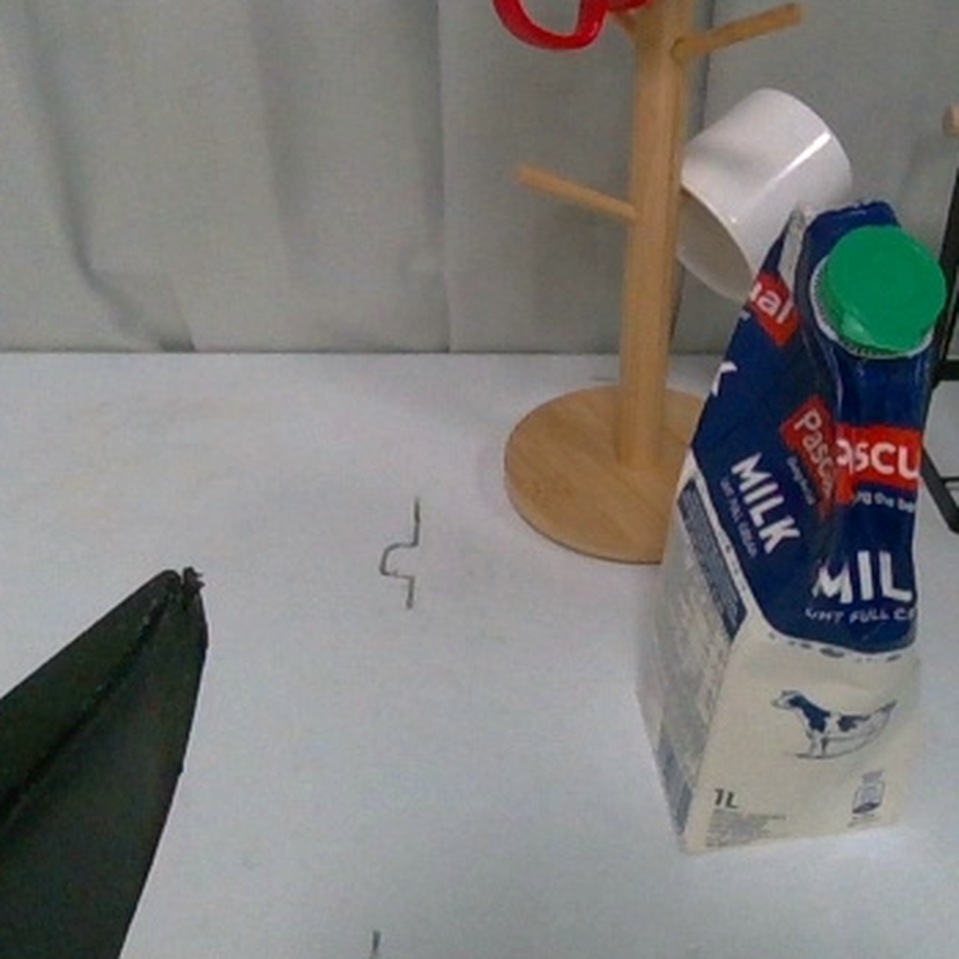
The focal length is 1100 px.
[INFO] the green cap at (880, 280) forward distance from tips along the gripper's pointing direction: 16.0 centimetres
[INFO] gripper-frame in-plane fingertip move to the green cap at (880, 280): 7.6 centimetres right / 4.8 centimetres down
